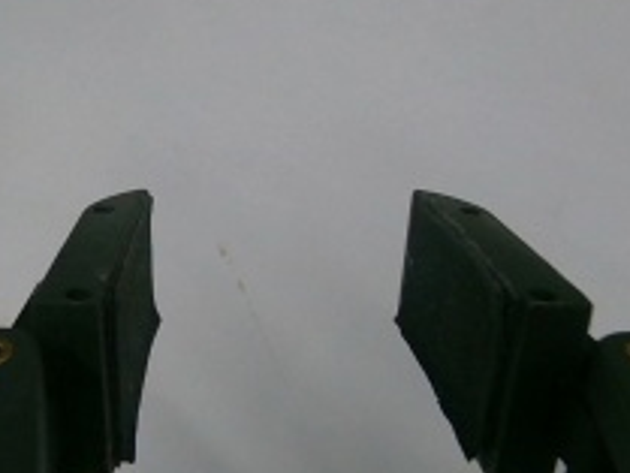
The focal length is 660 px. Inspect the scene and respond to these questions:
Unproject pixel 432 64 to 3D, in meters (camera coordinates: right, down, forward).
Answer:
(0.042, -0.063, 0.247)

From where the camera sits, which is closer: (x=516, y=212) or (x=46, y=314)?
(x=46, y=314)

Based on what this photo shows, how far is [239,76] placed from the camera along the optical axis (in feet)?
0.80

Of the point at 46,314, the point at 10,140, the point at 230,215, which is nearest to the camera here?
the point at 46,314

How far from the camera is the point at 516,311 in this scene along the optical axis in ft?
0.26

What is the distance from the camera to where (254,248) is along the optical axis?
0.20 meters

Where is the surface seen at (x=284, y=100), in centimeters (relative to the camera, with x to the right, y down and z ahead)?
(-1.2, -4.9, 23.7)

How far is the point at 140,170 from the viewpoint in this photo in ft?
0.72

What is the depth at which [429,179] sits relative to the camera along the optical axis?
0.22 metres

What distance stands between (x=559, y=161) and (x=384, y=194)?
5.7 cm

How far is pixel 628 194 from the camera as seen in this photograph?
21.4 centimetres

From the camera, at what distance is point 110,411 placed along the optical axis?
0.08 metres

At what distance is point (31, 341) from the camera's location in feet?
0.23

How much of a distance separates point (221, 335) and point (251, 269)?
2.3cm

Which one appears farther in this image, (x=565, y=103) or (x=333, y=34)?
(x=333, y=34)

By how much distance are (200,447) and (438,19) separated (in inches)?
7.27

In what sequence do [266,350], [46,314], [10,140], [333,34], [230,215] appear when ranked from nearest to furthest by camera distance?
[46,314] → [266,350] → [230,215] → [10,140] → [333,34]

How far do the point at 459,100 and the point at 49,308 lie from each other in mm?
191

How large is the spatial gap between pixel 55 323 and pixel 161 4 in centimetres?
23.0

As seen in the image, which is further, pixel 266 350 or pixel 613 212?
pixel 613 212

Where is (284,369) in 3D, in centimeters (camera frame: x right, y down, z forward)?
(-0.9, 3.6, 18.0)

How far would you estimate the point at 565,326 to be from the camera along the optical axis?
7.9 centimetres

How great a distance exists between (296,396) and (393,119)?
10.4 centimetres
